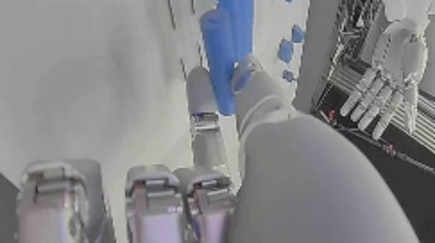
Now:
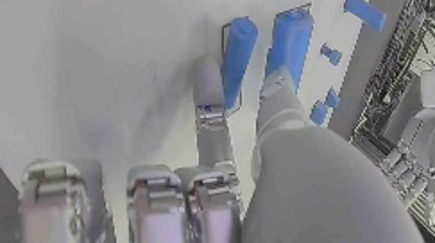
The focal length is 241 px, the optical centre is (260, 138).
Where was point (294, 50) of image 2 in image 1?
[241, 0]
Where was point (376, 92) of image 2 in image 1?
[349, 17]
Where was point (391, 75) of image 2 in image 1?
out of view
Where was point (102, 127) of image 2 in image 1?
[84, 117]
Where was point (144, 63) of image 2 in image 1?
[107, 52]
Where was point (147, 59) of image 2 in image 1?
[110, 48]
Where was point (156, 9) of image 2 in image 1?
[108, 3]
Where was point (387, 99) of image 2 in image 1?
[360, 22]
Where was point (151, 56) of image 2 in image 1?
[112, 44]
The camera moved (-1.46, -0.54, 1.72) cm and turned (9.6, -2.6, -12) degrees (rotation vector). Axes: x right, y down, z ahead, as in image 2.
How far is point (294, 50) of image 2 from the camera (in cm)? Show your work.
Same point in image 1: (241, 0)
Lens distortion: too large to triangulate
Depth ≈ 14.7 cm
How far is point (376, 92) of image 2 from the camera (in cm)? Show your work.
Same point in image 1: (349, 17)
Lens distortion: too large to triangulate
Depth ≈ 80.3 cm
